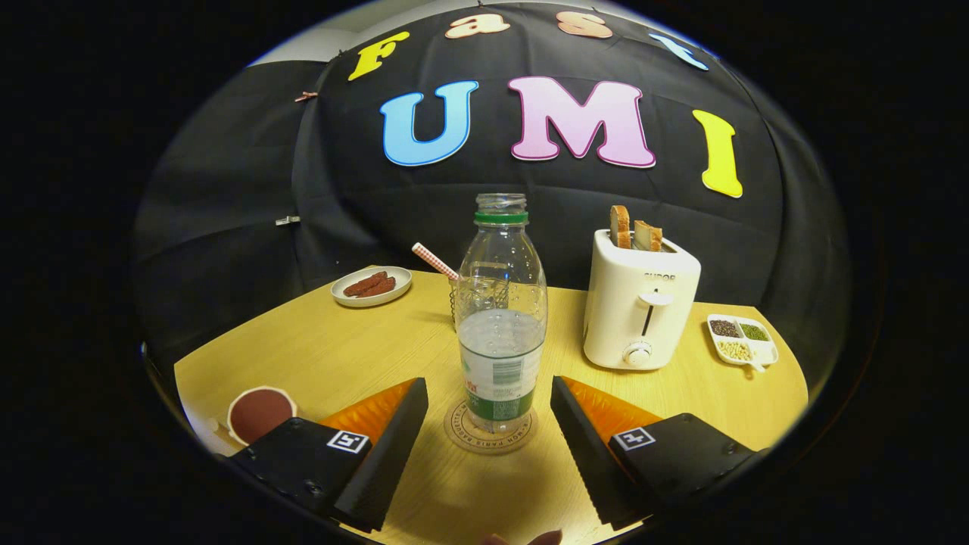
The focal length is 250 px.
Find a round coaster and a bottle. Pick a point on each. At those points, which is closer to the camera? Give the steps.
Round coaster: pixel (475, 440), depth ≈ 19.0 cm
Bottle: pixel (500, 294), depth ≈ 13.7 cm
Comparison: 13.7 < 19.0
Answer: bottle
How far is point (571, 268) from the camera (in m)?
0.585
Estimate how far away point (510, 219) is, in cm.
13.2
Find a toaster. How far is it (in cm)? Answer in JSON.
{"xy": [644, 281], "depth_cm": 22.0}
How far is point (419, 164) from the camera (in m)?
0.589
